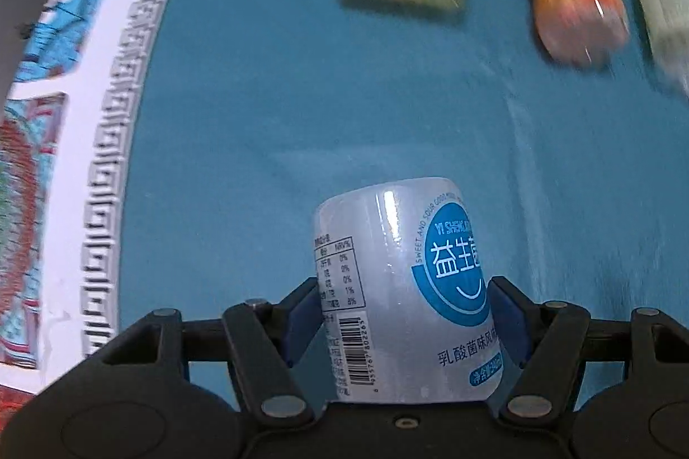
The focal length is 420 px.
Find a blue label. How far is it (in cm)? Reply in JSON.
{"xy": [450, 277], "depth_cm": 12.4}
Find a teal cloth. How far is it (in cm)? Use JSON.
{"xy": [282, 97], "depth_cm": 23.0}
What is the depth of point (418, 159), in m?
0.228
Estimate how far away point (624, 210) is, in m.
0.235
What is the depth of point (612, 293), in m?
0.219
